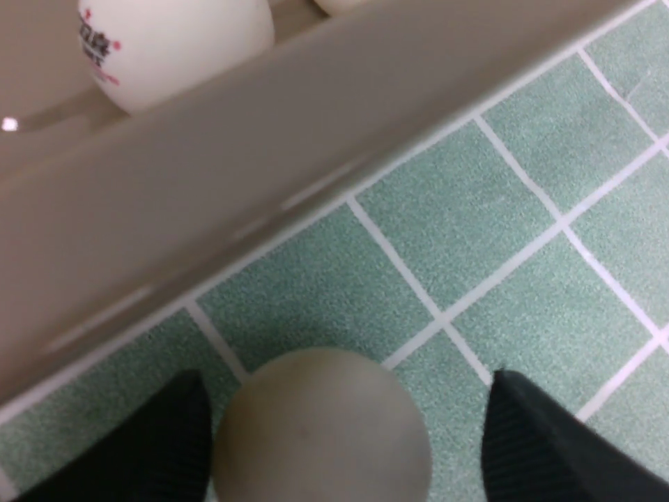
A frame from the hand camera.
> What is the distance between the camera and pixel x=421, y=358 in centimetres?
~14.7 cm
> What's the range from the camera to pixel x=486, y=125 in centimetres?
~17.5 cm
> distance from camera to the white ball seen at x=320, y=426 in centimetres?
~10.1 cm
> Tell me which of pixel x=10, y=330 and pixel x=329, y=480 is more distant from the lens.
pixel x=329, y=480
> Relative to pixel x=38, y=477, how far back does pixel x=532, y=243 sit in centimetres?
~4.8 cm
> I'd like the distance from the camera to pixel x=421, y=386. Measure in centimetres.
~14.4 cm
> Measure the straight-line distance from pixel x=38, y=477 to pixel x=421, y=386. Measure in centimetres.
~8.1 cm
